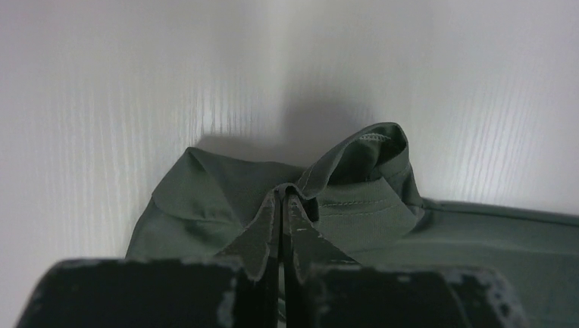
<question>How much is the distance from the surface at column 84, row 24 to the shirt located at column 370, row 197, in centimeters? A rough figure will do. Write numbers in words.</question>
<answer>twenty centimetres</answer>
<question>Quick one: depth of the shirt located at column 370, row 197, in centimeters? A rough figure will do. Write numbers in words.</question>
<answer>twenty centimetres</answer>
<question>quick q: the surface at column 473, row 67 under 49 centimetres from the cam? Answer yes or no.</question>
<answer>yes</answer>
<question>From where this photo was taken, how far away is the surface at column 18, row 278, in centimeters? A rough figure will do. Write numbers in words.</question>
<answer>twenty-four centimetres</answer>
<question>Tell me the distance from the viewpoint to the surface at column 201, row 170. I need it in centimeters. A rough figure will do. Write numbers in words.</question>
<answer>twenty-one centimetres</answer>
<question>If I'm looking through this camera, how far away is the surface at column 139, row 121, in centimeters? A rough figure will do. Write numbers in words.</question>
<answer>twenty-one centimetres</answer>
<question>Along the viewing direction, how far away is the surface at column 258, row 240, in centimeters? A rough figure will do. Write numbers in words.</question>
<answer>nine centimetres</answer>
